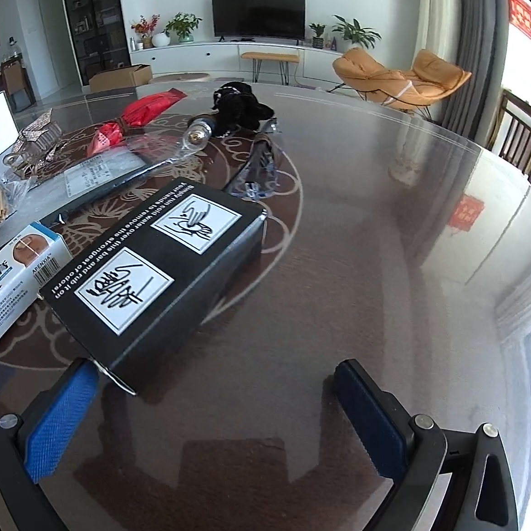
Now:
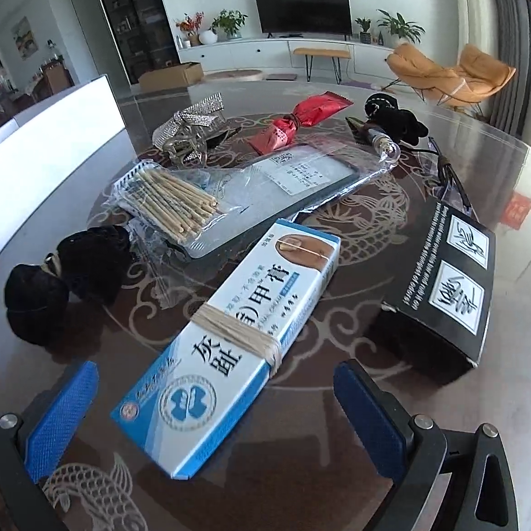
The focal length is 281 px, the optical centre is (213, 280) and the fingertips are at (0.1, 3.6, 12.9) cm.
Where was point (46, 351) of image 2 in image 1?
out of view
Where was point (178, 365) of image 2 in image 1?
out of view
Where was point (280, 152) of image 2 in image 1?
[93, 156]
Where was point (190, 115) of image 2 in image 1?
[27, 132]
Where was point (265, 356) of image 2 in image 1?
out of view
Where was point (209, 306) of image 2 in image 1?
out of view
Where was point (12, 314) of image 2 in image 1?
out of view
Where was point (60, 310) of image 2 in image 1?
out of view
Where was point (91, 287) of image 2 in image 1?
out of view
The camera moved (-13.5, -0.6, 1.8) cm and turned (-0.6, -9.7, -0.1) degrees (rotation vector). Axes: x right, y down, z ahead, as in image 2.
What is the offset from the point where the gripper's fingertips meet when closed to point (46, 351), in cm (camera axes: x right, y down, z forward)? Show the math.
Match in image 1: out of view, so can't triangulate
Depth by eye ~ 16.6 cm
Right of the camera ~ -11.7 cm
Down from the camera ~ 4.9 cm
Offset = (right, down, depth) - fingertips = (-11.7, 4.9, 16.6) - (0.1, 3.6, 12.9) = (-11.8, 1.3, 3.7) cm
Would the fingertips close on that exact spot? no
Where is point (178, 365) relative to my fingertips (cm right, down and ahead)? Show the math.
Match in image 1: out of view, so can't triangulate
Depth by eye ~ 11.5 cm
Right of the camera = (x - centre x) * depth / focal length = (178 - 213) * 11.5 / 281 = -1.4 cm
Down from the camera = (y - centre y) * depth / focal length = (365 - 280) * 11.5 / 281 = 3.5 cm
Offset = (right, down, depth) - fingertips = (-1.4, 3.5, 11.5) - (0.1, 3.6, 12.9) = (-1.5, -0.1, -1.4) cm
Would the fingertips close on that exact spot? yes
